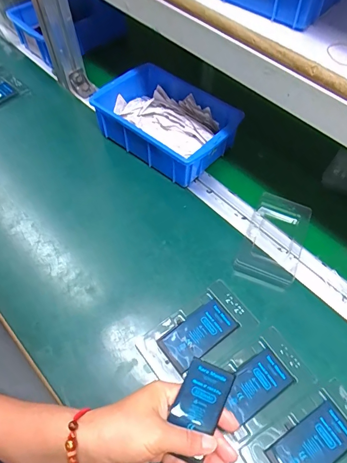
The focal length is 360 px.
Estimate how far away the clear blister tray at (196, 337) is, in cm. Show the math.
Edges: (152, 371), (244, 305)
Real size ~ 13.1 cm
Apparent size = sqrt((244 - 152)**2 + (371 - 305)**2) = 113 px
Distance = focal length * real size / apparent size = 360 * 13.1 / 113 = 41.7 cm
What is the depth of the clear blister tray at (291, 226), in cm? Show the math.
Edges: (289, 200), (259, 283)
Real size ~ 11.6 cm
Apparent size = sqrt((289 - 259)**2 + (283 - 200)**2) = 88 px
Distance = focal length * real size / apparent size = 360 * 11.6 / 88 = 47.5 cm
